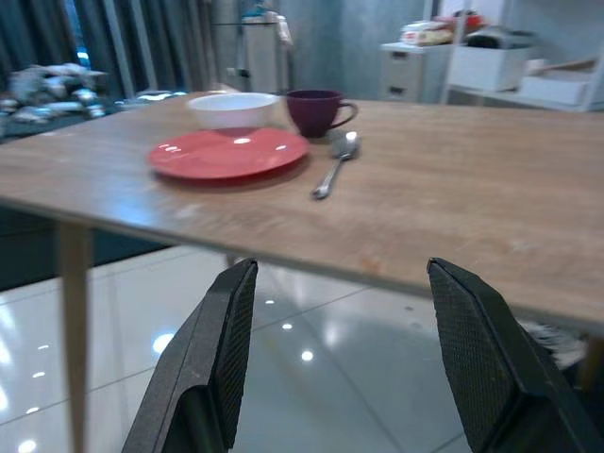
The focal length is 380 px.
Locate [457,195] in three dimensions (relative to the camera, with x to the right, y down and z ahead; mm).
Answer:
(166, -28, 409)

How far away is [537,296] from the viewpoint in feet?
0.861

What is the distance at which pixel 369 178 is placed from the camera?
456mm

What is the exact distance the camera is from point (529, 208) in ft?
1.246

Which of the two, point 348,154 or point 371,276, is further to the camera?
point 348,154

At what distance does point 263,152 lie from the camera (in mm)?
534

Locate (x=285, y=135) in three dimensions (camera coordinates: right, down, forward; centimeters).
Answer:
(-2.5, -12.9, 56.9)

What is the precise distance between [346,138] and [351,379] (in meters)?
0.719

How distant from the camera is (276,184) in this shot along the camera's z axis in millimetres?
446

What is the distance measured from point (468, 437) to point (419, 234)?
0.270 meters

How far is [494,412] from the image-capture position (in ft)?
0.231

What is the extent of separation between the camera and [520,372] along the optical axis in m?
0.066

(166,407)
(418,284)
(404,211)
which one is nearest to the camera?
(166,407)

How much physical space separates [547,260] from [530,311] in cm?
6.6

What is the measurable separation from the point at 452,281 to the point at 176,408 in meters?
0.067

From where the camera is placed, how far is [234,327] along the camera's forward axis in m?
0.079

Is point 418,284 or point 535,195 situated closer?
point 418,284
